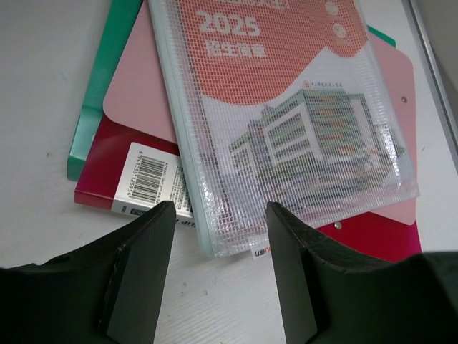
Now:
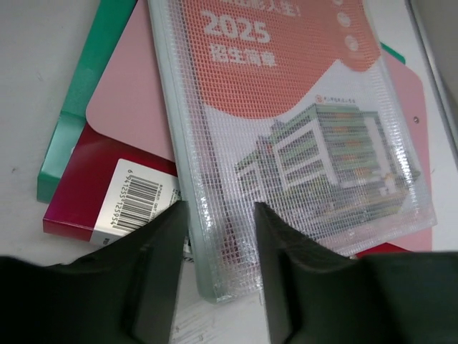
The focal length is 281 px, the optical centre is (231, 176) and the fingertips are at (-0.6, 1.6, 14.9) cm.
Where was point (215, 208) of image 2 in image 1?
[212, 181]
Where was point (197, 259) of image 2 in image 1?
[198, 223]
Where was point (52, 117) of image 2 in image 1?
[76, 110]
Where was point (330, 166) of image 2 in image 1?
[317, 145]
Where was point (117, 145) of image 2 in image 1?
[129, 131]
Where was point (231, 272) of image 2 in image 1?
[226, 233]
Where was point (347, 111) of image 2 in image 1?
[334, 94]
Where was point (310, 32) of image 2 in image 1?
[298, 23]
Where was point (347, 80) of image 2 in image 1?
[334, 66]
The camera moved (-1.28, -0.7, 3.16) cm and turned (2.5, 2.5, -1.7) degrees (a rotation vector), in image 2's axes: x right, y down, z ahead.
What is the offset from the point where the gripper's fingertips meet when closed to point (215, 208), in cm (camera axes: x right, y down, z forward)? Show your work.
Same point in image 1: (212, 181)
Lens distortion: small
Corrected for the turn = (212, 181) rotated by (-2.5, -2.5, 1.7) degrees = (199, 193)
Disparity in x = 199 - 215 = -16 px
Pixels from centre = 199 - 231 = -32 px
Depth = (focal length * move right - pixels from centre * move ahead) / disparity = (281 * (-1.28) - (-32) * 3.16) / (-16) = (-359.68 - (-101.12)) / (-16) = -258.56 / (-16) = 16.2 cm
Right of the camera = (x - centre x) * depth / focal length = (215 - 231) * 16.2 / 281 = -0.9 cm
Down from the camera = (y - centre y) * depth / focal length = (208 - 176) * 16.2 / 281 = 1.8 cm
Offset = (right, down, depth) - fingertips = (-0.9, 1.8, 16.2) - (-0.6, 1.6, 14.9) = (-0.3, 0.2, 1.3) cm
Would closing now pinch that exact spot? maybe
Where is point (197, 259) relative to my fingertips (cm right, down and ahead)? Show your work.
Same point in image 1: (198, 223)
Lens distortion: small
Corrected for the turn = (198, 223) rotated by (-2.5, -2.5, 1.7) degrees = (184, 235)
Disparity in y = 235 - 259 = -24 px
Pixels from centre = 235 - 176 = 59 px
Depth = (focal length * move down - pixels from centre * move ahead) / disparity = (281 * (-0.7) - 59 * 3.16) / (-24) = (-196.7 - 186.44) / (-24) = -383.14 / (-24) = 16.0 cm
Right of the camera = (x - centre x) * depth / focal length = (197 - 231) * 16.0 / 281 = -1.9 cm
Down from the camera = (y - centre y) * depth / focal length = (259 - 176) * 16.0 / 281 = 4.7 cm
Offset = (right, down, depth) - fingertips = (-1.9, 4.7, 16.0) - (-0.6, 1.6, 14.9) = (-1.3, 3.1, 1.1) cm
Would closing now pinch that exact spot? no
